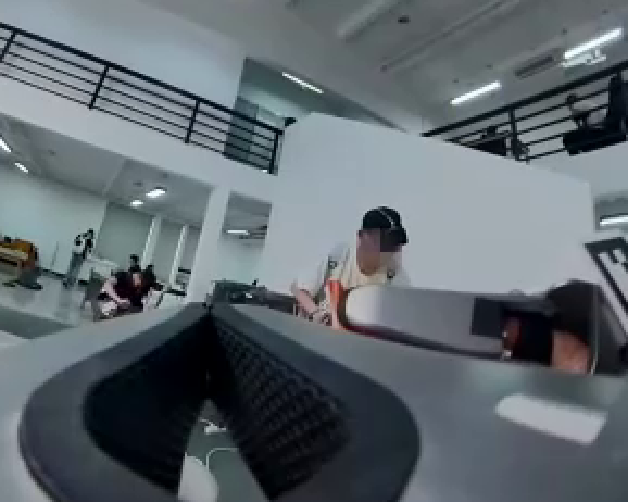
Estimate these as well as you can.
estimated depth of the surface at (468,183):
9.0 ft
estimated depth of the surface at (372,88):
21.7 ft
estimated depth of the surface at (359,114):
22.3 ft
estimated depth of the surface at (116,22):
11.5 ft
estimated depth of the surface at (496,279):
8.4 ft
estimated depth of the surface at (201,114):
14.7 ft
